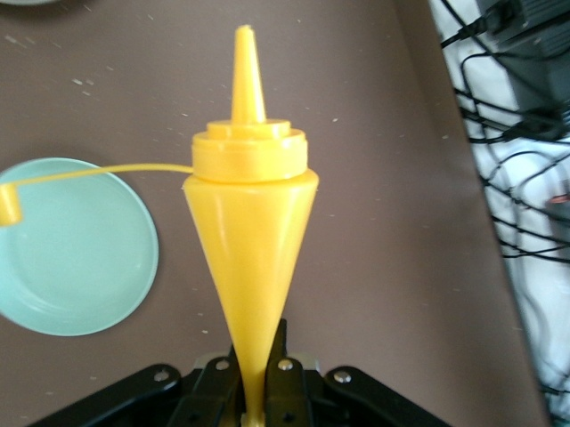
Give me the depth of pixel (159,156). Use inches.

15.7

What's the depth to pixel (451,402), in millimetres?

467

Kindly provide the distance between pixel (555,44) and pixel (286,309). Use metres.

0.429

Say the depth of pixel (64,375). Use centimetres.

41.9

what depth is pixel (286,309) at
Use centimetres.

43.2

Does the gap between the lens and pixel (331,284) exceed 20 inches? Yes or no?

No.

